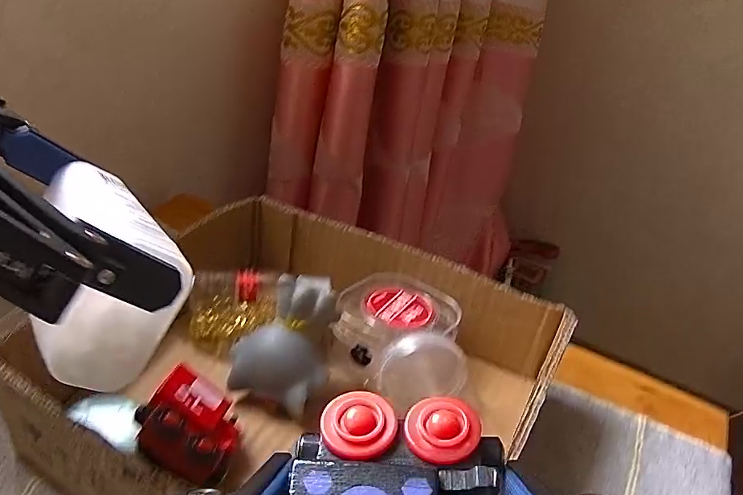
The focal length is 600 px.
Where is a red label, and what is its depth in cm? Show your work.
Position in the image: (400, 307)
Opposite edges: (367, 297), (433, 318)
Apparent span = sqrt((433 - 367)**2 + (318 - 297)**2) = 69 px
Actual span ~ 4.5 cm
Distance from the camera = focal length * actual span / apparent span = 600 * 4.5 / 69 = 39.1 cm
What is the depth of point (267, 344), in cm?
32.9
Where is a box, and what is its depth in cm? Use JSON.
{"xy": [511, 336], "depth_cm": 40.8}
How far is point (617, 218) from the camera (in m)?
1.176
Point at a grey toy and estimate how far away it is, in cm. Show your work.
Position in the image: (279, 362)
Opposite edges: (264, 398), (317, 277)
Apparent span = sqrt((317 - 264)**2 + (398 - 277)**2) = 132 px
Actual span ~ 7.5 cm
Distance from the camera = focal length * actual span / apparent span = 600 * 7.5 / 132 = 34.1 cm
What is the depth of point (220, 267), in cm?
42.8
